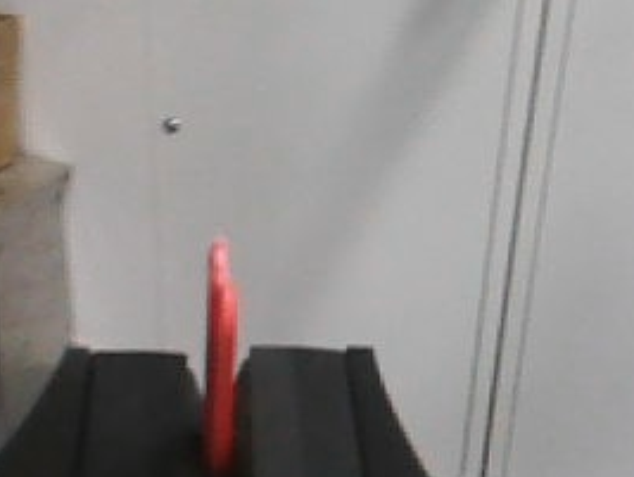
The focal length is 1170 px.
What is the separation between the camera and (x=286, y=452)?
0.100m

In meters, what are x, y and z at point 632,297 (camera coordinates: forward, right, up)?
(1.170, 0.302, -0.055)

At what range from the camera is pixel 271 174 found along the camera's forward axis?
129.1cm

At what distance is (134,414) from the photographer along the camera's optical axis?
4.13 inches

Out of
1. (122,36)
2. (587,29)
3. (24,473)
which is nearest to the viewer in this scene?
(24,473)

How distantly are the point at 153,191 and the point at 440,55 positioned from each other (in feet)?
1.394

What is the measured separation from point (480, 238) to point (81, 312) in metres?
0.598

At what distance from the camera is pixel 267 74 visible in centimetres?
122.2

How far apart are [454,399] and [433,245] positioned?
0.200 m

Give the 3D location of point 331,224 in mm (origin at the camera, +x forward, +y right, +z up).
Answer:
(1289, 15, 16)

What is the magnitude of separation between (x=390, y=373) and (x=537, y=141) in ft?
1.217

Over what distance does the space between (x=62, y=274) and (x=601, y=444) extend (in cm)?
68.1

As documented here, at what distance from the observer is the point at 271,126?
1.257 meters

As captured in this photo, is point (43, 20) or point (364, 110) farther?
point (43, 20)

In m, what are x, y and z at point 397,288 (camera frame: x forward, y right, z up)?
(1.296, 0.087, -0.053)

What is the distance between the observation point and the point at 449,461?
4.583 feet

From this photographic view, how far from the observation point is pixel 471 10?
3.549 feet

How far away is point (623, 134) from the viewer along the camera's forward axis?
3.553 ft

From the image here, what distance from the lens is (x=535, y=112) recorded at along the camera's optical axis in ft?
3.641

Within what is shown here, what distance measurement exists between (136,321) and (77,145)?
0.829 ft

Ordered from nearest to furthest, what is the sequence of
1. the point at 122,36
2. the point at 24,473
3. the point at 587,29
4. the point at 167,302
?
the point at 24,473, the point at 587,29, the point at 122,36, the point at 167,302

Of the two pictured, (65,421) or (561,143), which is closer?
(65,421)
